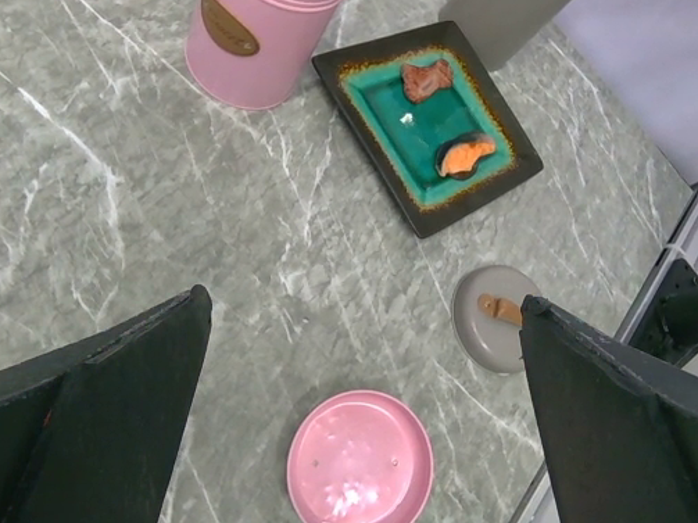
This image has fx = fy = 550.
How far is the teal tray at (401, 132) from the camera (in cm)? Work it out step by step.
Actual span: about 20.8 cm
Edge pixels: (381, 38), (484, 205)
Span in the image = sqrt((484 - 381)^2 + (205 - 38)^2) = 196 px
Depth = focal length * actual span / span in the image = 550 * 20.8 / 196 = 58.4 cm
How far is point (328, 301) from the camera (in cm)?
47.1
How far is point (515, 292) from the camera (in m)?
0.541
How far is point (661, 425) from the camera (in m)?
0.074
